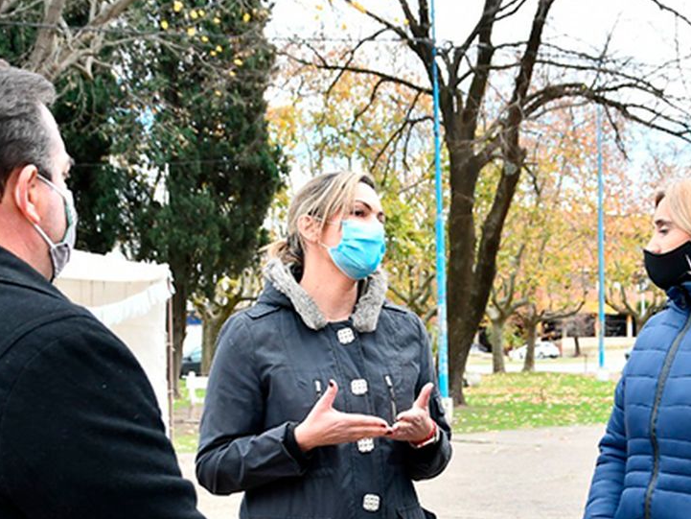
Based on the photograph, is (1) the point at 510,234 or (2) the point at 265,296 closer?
(2) the point at 265,296

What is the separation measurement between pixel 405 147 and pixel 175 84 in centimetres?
864

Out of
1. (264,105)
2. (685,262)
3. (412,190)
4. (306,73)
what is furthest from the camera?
(412,190)

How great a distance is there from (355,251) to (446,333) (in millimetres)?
18832

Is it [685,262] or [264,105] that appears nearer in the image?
[685,262]

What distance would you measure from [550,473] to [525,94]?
1264 cm

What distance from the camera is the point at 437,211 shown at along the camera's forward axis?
66.4 feet

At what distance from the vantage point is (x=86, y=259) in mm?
13167

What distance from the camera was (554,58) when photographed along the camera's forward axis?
917 inches

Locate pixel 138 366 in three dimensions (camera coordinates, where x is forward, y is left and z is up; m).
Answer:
(1.77, 0.30, -0.15)

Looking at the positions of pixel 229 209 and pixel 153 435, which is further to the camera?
pixel 229 209

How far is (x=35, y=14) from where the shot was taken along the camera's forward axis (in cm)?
2354

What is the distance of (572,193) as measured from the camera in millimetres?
44820

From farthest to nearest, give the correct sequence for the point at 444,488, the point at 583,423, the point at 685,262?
the point at 583,423
the point at 444,488
the point at 685,262

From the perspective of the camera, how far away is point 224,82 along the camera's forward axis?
1909cm

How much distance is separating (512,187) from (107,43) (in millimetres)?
8393

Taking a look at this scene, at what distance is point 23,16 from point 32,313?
77.0ft

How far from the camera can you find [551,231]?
149 feet

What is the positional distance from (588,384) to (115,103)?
50.0 feet

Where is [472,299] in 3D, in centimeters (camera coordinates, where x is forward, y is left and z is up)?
(2437, -257, -81)

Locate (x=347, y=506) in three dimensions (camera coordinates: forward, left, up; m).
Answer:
(3.05, 0.00, -0.62)

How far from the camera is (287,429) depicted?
9.80ft

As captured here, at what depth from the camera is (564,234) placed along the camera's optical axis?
4632 cm
